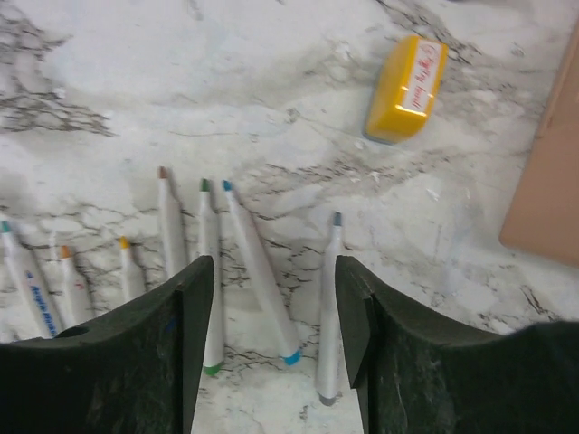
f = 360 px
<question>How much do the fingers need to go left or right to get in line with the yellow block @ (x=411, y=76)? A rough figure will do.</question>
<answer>6 centimeters right</answer>
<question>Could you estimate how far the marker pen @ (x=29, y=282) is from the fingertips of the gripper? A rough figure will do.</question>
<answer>16 centimeters</answer>
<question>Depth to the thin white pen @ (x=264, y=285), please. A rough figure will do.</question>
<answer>20 centimeters</answer>
